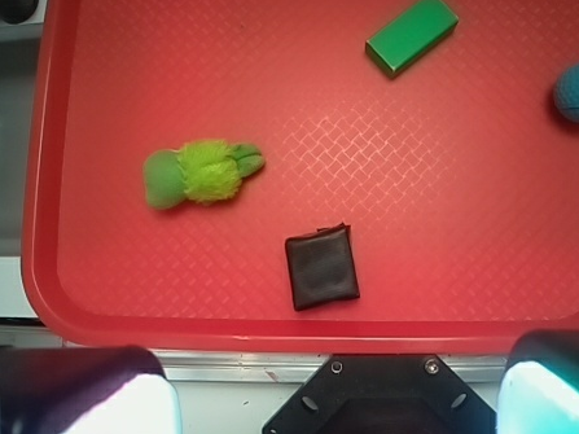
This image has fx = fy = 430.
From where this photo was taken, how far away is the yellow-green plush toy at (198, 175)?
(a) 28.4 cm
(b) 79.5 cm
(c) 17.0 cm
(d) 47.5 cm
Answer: a
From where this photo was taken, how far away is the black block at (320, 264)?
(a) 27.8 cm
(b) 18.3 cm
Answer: a
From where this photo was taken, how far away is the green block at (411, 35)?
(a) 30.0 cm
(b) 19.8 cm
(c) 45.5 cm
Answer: a
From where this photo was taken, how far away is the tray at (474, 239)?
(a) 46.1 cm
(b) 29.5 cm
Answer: b
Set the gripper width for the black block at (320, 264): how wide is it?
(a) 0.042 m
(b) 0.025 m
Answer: a
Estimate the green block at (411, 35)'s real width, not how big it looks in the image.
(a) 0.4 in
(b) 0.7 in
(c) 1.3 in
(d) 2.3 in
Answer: c
